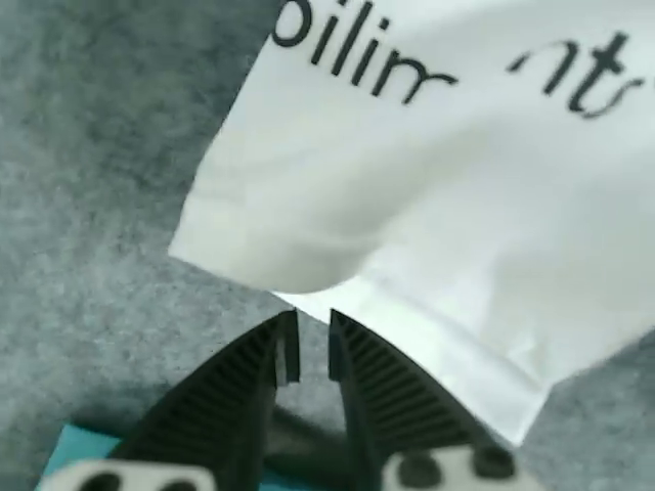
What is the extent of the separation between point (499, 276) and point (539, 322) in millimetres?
22

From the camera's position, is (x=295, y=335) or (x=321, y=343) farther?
(x=321, y=343)

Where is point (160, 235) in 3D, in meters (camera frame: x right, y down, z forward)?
(-0.051, -0.003, 0.143)

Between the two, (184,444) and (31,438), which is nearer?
(184,444)

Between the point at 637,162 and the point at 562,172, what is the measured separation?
20 mm

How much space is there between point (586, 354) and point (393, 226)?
79 millimetres

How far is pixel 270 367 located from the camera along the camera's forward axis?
0.109 metres

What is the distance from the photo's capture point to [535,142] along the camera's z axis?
12.9cm

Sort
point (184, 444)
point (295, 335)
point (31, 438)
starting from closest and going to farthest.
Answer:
point (184, 444), point (295, 335), point (31, 438)

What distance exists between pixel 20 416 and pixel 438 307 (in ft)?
0.514

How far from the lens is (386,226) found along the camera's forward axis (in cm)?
13.9

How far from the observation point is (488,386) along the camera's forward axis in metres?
0.157

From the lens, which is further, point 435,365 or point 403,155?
point 435,365

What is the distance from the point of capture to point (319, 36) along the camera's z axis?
0.121 m

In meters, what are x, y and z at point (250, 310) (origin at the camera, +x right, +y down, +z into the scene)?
(-0.025, 0.021, 0.152)

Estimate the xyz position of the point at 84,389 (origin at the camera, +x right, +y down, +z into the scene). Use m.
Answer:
(-0.086, 0.051, 0.165)

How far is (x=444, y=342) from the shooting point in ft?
0.496

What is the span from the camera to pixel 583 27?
117 millimetres

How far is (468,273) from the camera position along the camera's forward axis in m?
0.143

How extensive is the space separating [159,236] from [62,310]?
0.044m

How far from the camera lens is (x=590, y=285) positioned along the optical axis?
144 millimetres

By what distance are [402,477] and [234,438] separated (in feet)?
0.104

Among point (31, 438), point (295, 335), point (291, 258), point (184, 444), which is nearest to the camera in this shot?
point (184, 444)
